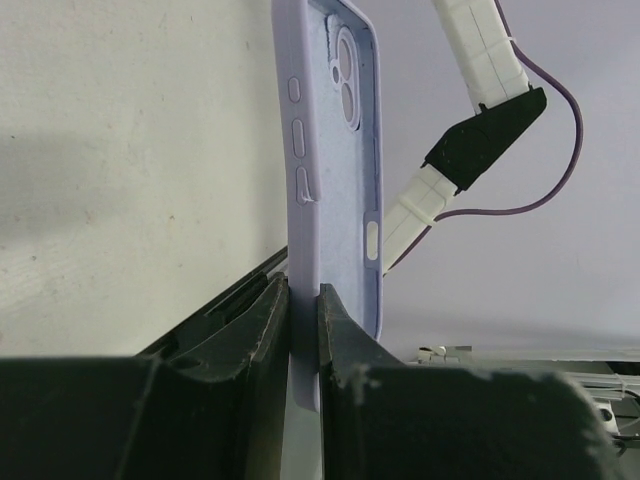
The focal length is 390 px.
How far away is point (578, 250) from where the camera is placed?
2.542 feet

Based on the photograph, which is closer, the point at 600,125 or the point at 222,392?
the point at 222,392

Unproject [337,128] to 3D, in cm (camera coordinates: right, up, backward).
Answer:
(0.8, 4.6, -15.7)

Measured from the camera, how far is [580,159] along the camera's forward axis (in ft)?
2.391

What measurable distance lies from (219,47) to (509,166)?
573 mm

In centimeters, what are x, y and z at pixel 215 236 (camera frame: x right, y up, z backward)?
(-12.3, 1.0, -47.2)

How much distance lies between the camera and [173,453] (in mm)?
43

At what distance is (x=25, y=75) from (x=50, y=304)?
149 mm

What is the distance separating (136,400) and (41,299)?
10.99 inches

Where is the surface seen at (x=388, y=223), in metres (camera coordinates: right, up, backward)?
(0.088, 0.026, -0.491)

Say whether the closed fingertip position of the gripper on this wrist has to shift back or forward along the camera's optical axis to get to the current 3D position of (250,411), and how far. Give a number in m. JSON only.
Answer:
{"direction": "back", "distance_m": 0.082}

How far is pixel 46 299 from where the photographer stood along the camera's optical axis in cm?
26.0

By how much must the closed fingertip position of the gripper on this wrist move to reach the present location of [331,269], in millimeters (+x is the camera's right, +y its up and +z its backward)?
(10, 7, -8)

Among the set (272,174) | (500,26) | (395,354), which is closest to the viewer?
(500,26)

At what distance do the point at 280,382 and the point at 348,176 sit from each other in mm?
93

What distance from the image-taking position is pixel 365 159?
0.606ft

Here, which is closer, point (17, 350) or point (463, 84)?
point (17, 350)

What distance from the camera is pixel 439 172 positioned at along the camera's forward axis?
0.459 meters

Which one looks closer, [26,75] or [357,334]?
[357,334]

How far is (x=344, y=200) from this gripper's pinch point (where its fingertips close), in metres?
0.043

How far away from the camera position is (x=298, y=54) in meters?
0.117

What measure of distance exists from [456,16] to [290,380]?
44.8cm

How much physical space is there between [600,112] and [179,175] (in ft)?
2.419

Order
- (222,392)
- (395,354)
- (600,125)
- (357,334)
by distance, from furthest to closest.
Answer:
(395,354) > (600,125) > (357,334) > (222,392)

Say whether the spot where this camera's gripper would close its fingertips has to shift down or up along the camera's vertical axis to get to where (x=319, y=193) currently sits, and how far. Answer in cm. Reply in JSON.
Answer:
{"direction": "up", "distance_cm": 3.3}

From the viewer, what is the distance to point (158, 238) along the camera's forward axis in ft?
1.219

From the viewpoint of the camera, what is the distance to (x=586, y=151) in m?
0.724
